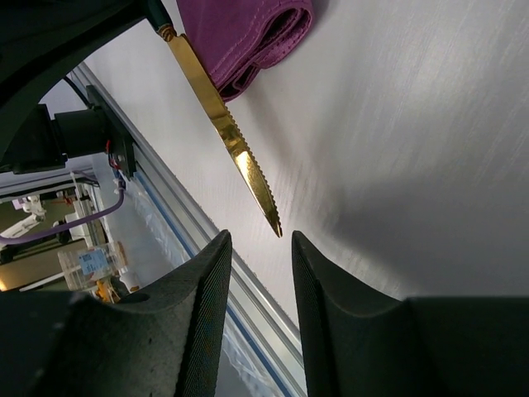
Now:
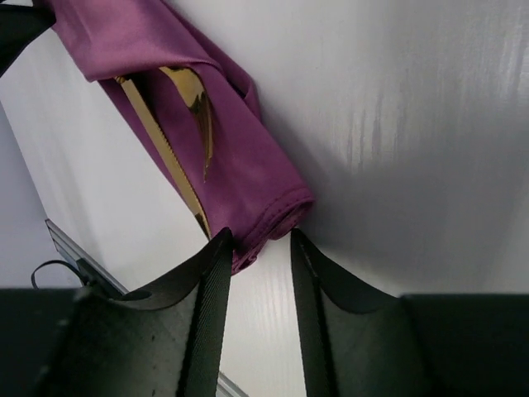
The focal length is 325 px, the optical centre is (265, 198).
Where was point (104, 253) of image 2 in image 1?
[112, 74]
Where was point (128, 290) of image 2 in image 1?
[129, 118]
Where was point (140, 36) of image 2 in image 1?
out of view
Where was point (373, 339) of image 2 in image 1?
on the gripper
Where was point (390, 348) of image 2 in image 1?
on the gripper
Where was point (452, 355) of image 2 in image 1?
on the gripper
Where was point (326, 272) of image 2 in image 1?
on the gripper
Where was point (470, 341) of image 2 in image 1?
on the gripper
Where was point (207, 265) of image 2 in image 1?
on the gripper
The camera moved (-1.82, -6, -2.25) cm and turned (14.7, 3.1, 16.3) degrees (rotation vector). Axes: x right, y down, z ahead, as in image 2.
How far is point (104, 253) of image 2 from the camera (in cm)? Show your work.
In image 1: (112, 74)
Lens distortion: small
Corrected for the turn = (112, 74) rotated by (-14.7, -3.1, -16.3) degrees = (81, 208)
Parallax in y = 208 − 253 = -45 px
Pixels from centre = 208 − 198 = 10 px
Depth = (focal length × move down − pixels from centre × move ahead) ÷ parallax = (325 × (-6) − 10 × (-2.25)) ÷ (-45) = (-1950 − (-22.5)) ÷ (-45) = -1927.5 ÷ (-45) = 42.8 cm
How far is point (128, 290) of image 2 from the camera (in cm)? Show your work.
In image 1: (129, 118)
Lens distortion: small
Corrected for the turn = (129, 118) rotated by (-14.7, -3.1, -16.3) degrees = (105, 245)
Parallax in y = 245 − 290 = -45 px
Pixels from centre = 245 − 198 = 47 px
Depth = (focal length × move down − pixels from centre × move ahead) ÷ parallax = (325 × (-6) − 47 × (-2.25)) ÷ (-45) = (-1950 − (-105.75)) ÷ (-45) = -1844.25 ÷ (-45) = 41.0 cm
